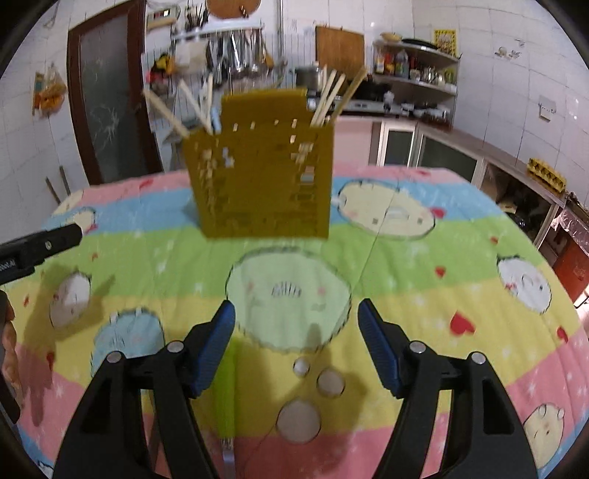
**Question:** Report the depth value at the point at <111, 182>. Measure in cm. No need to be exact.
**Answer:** 126

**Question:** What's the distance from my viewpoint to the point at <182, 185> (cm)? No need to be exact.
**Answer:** 37

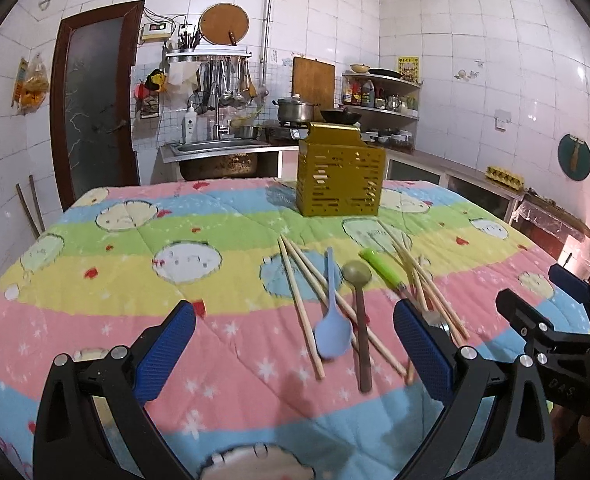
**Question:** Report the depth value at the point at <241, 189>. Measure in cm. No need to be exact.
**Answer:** 51

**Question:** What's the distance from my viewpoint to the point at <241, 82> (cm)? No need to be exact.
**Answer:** 137

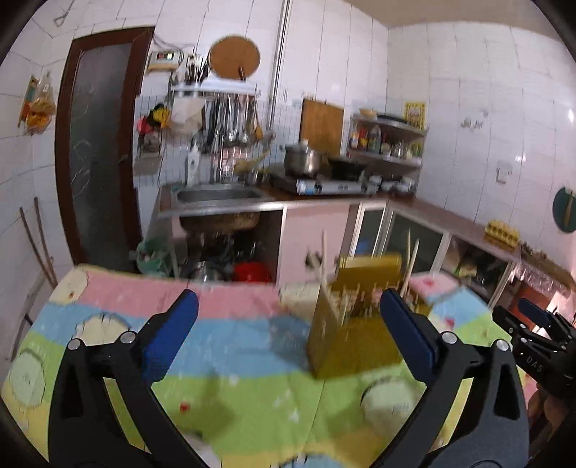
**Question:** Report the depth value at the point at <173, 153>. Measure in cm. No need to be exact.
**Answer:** 123

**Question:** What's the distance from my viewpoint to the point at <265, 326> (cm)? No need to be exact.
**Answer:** 35

